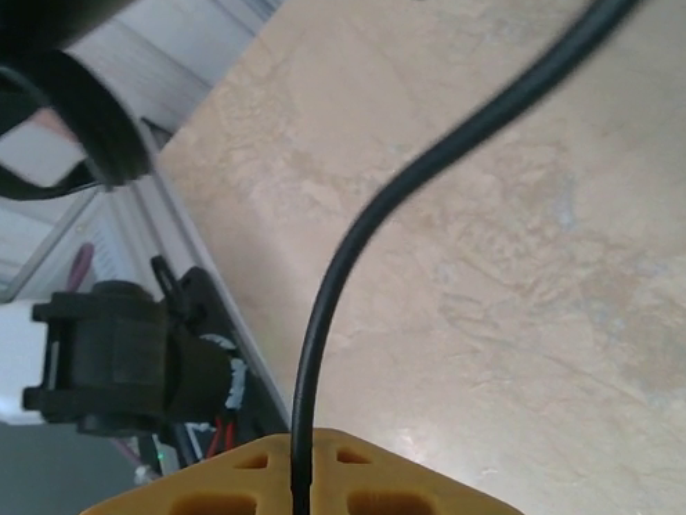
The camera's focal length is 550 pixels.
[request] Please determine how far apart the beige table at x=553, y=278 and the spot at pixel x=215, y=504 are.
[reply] Around 27.2 cm.
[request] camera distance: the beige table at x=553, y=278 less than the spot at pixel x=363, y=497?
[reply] No.
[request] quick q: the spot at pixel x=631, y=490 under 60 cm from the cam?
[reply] Yes.
